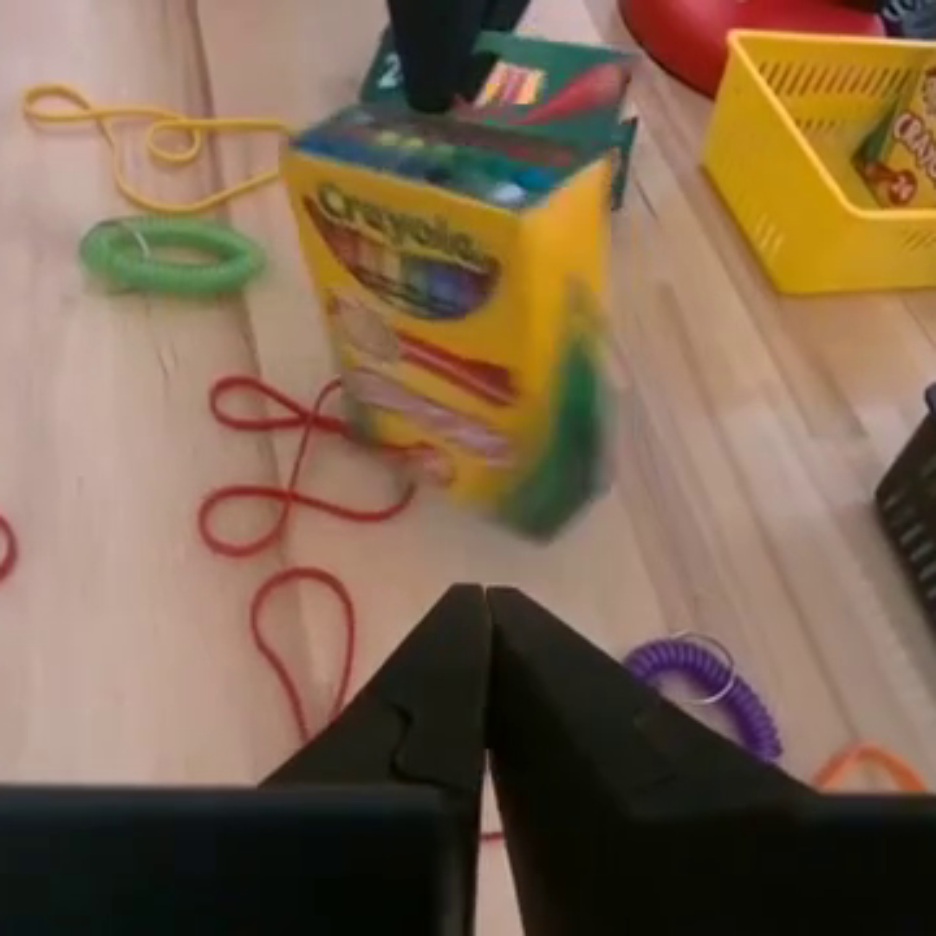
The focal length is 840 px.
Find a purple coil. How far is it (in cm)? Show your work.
Position in the image: (674, 653)
Opposite edges: (644, 645), (779, 734)
Size in the image = sqrt((779 - 644)^2 + (734 - 645)^2) = 162 px
True size ≈ 4.8 cm
Depth = focal length * true size / size in the image = 840 * 4.8 / 162 = 24.9 cm
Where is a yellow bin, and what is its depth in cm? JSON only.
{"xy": [815, 87], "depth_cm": 38.7}
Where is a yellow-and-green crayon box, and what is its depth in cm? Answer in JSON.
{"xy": [451, 209], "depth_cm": 17.4}
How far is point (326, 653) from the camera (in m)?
0.240
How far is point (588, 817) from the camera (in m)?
0.062
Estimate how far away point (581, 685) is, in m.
0.076
